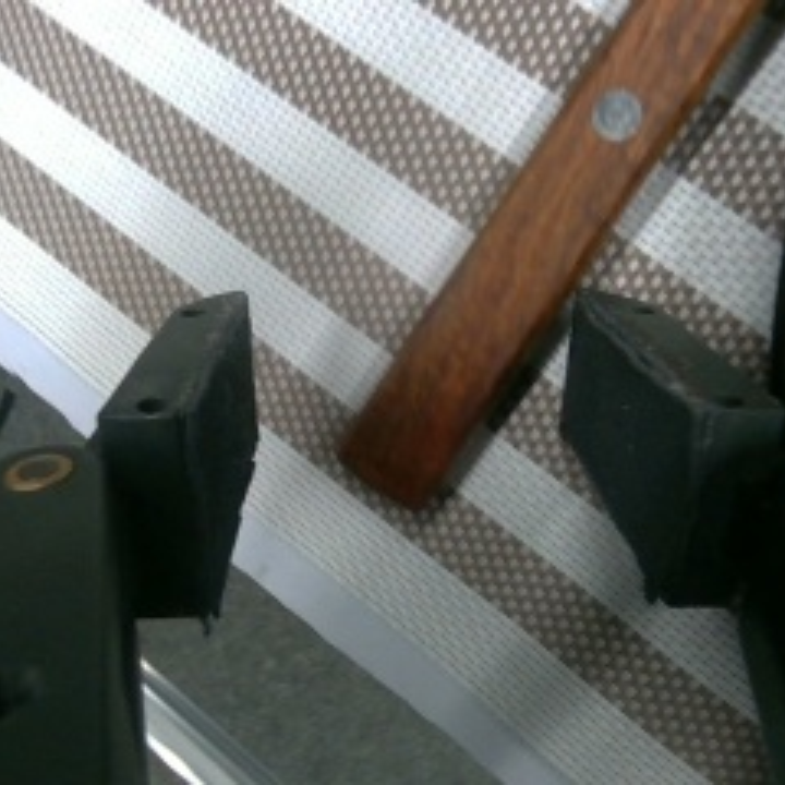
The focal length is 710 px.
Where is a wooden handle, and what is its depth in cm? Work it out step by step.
Position in the image: (492, 315)
Edge pixels: (506, 203), (587, 258)
Size in the image = sqrt((587 - 506)^2 + (258 - 203)^2) = 98 px
Physical size ≈ 1.4 cm
Depth = focal length * physical size / size in the image = 710 * 1.4 / 98 = 10.1 cm
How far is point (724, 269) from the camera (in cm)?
10.0
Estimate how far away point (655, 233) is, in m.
0.102
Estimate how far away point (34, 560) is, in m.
0.062
